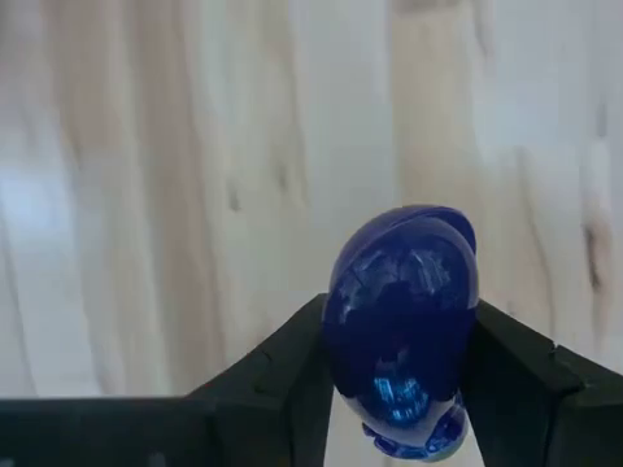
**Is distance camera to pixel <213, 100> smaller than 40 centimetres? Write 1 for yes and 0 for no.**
1

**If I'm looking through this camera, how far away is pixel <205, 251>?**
21.8 centimetres.

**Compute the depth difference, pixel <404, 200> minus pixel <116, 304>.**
-4.8 centimetres.

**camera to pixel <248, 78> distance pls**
20.3 centimetres.

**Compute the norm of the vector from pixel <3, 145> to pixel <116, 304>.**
10.7 centimetres.

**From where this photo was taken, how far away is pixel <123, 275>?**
23.2 centimetres.

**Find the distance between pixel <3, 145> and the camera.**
24.6 centimetres.

